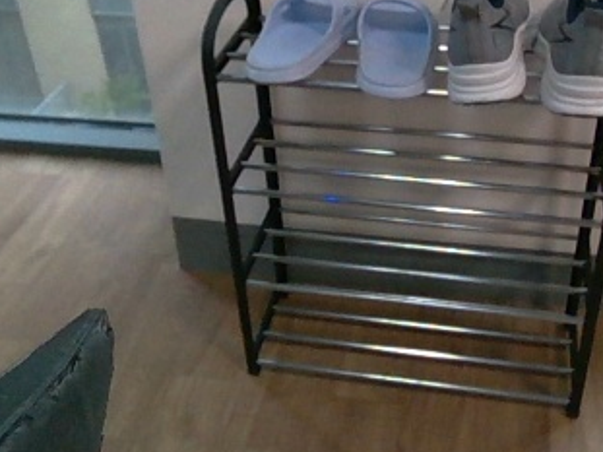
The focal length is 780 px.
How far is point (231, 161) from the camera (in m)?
1.11
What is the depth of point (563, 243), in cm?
117.4
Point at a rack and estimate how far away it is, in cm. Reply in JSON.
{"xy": [419, 253], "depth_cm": 122.6}
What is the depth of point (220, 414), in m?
1.08
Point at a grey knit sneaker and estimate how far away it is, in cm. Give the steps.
Position in the image: (489, 30)
Endpoints: (450, 30), (526, 30)
Size in pixels = 526 - 450 = 76 px
Actual size: about 7.9 cm
Depth = focal length * actual size / size in pixels = 780 * 7.9 / 76 = 81.1 cm
